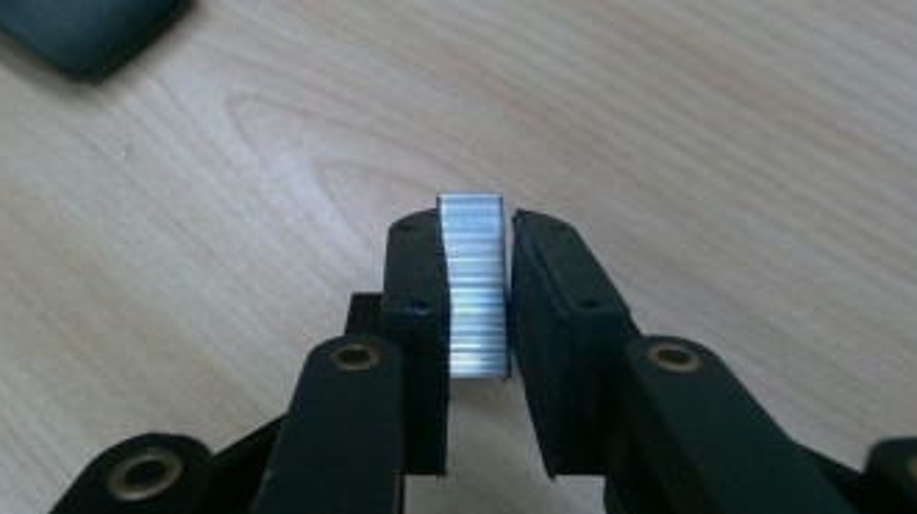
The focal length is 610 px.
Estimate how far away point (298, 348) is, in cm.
12.4
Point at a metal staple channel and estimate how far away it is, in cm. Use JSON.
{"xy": [471, 212], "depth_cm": 10.4}
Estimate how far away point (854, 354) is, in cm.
12.2
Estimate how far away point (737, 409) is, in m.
0.061
